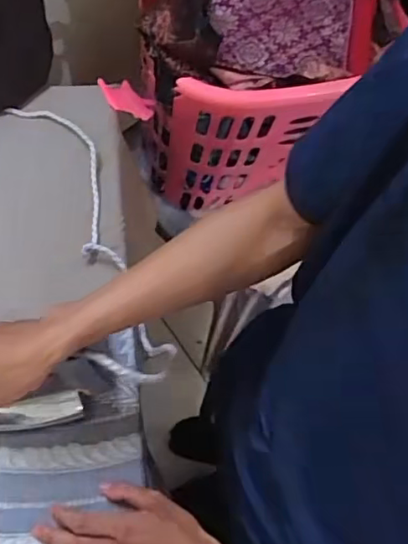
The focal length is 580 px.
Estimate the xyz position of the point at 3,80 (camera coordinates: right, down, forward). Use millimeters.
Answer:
(-259, -247, 700)

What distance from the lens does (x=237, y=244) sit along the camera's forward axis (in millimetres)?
464

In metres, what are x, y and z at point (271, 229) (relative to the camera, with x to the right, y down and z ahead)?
(0.050, -0.035, 0.457)

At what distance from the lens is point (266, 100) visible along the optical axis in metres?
0.759

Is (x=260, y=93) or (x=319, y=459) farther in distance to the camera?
(x=260, y=93)

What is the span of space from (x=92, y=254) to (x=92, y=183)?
0.100m

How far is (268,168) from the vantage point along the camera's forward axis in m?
0.982

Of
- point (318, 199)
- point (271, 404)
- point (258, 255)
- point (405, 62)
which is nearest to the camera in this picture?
point (405, 62)

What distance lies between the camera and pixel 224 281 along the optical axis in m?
0.475

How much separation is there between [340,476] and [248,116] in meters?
0.513

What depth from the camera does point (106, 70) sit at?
1.070 metres

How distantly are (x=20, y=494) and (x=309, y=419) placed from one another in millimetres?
315

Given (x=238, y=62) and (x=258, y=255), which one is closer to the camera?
(x=258, y=255)

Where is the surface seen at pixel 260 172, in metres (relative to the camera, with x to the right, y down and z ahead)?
(0.094, -0.172, 0.992)

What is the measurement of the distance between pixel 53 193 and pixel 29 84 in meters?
0.162

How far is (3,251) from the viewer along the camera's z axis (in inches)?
27.04

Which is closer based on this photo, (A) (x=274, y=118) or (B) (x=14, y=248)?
(B) (x=14, y=248)

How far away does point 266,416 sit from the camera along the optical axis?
1.771ft

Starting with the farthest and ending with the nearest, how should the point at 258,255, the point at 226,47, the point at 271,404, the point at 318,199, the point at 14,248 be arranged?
1. the point at 226,47
2. the point at 14,248
3. the point at 271,404
4. the point at 258,255
5. the point at 318,199

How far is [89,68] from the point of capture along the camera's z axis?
1041mm

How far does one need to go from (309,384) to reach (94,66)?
805 millimetres

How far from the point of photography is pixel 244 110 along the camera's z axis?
783 millimetres

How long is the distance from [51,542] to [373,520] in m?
0.321
